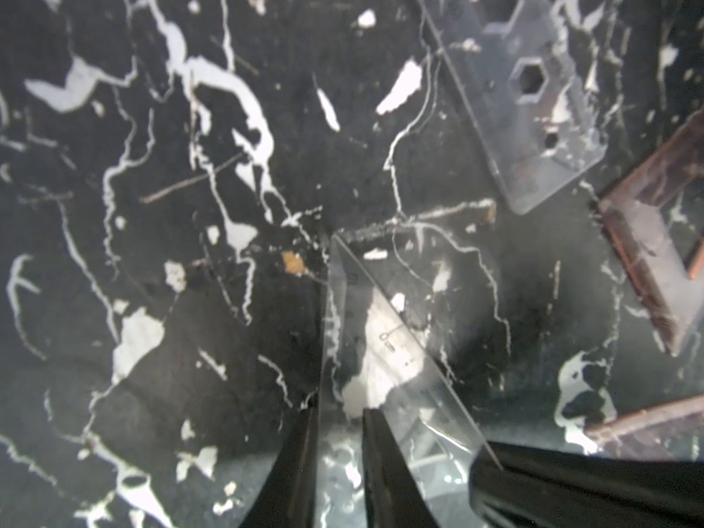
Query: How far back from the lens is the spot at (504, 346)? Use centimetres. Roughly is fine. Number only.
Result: 10
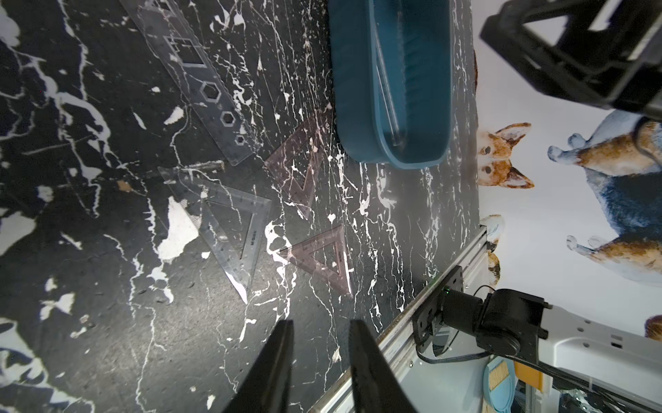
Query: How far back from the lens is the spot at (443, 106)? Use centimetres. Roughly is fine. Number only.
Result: 30
